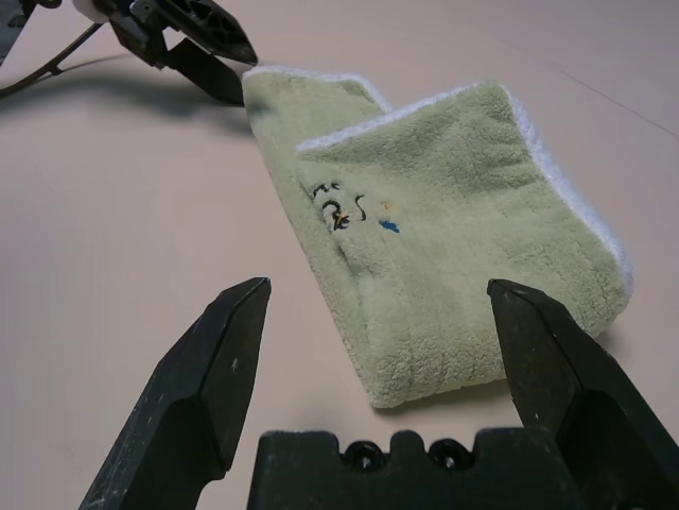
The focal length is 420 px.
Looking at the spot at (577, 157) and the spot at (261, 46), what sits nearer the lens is the spot at (577, 157).
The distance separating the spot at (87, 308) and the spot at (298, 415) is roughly 11 centimeters.
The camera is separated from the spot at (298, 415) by 16 centimeters.
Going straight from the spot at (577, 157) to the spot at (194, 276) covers 29 centimeters.
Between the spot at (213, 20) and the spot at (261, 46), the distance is 13 centimeters.
